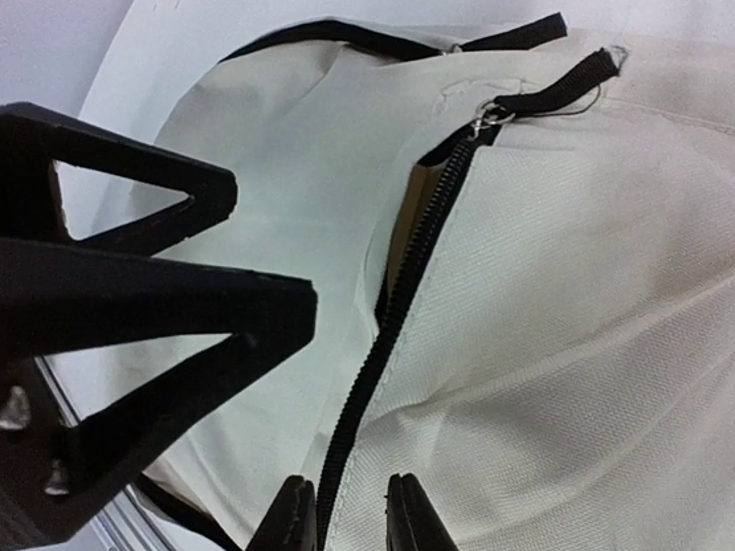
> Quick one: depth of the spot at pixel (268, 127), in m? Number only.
0.234
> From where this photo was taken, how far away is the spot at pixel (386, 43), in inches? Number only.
7.8
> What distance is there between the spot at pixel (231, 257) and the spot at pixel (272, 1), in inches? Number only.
11.4
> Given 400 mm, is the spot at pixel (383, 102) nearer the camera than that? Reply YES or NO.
YES.
